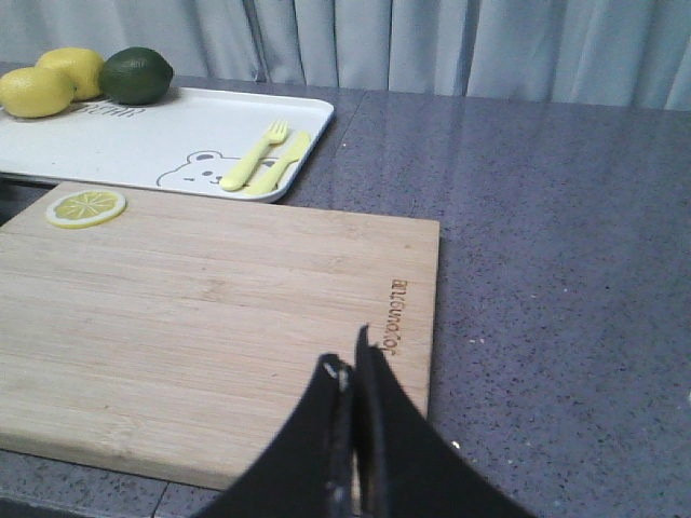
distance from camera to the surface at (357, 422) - 10 centimetres
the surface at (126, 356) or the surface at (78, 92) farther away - The surface at (78, 92)
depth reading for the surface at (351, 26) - 71 centimetres
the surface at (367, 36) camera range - 72 centimetres
